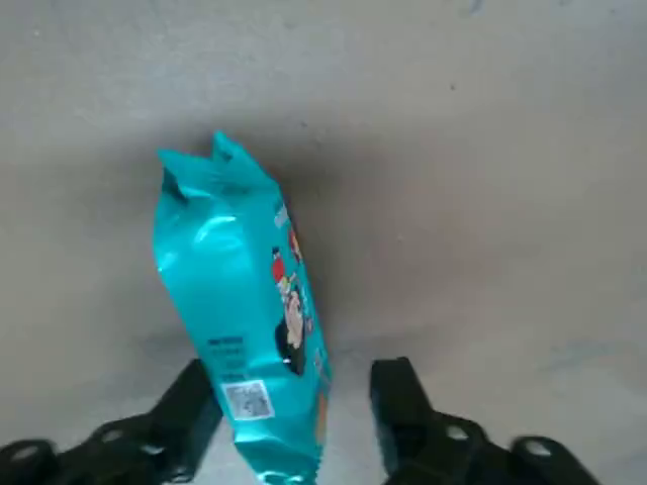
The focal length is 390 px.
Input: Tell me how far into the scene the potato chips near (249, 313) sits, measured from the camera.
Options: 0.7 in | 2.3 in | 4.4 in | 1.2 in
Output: 4.4 in
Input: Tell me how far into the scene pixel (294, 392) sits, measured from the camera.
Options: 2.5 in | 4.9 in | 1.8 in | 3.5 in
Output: 4.9 in
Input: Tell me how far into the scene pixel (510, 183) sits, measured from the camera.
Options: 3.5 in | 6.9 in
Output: 6.9 in
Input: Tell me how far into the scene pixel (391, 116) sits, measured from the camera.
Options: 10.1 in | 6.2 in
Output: 6.2 in
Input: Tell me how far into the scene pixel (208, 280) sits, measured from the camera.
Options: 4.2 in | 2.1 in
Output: 4.2 in
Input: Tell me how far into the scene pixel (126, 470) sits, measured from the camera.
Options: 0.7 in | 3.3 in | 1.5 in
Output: 3.3 in
